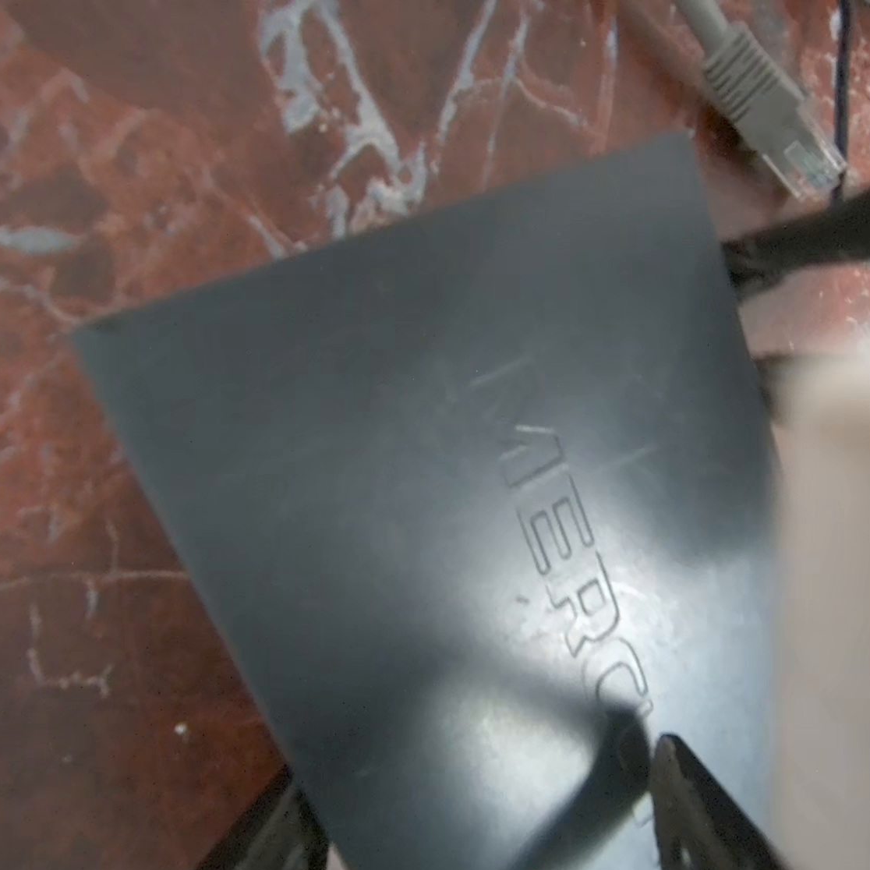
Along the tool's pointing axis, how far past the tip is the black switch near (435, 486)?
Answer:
8 millimetres.
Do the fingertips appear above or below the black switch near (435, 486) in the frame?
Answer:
Below.
